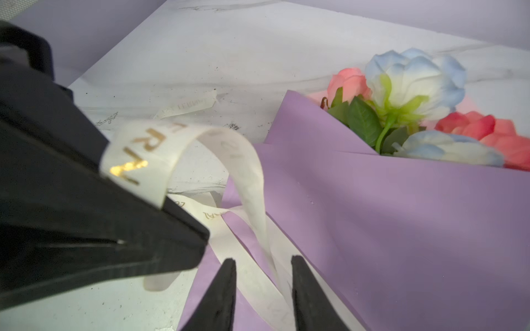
vertical end effector jog to the cream lettered ribbon @ (142, 154) in wrist frame - 64 mm up.
the cream lettered ribbon @ (142, 154) left/right of gripper - Left.
depth to the cream lettered ribbon @ (142, 154) - 55 mm.
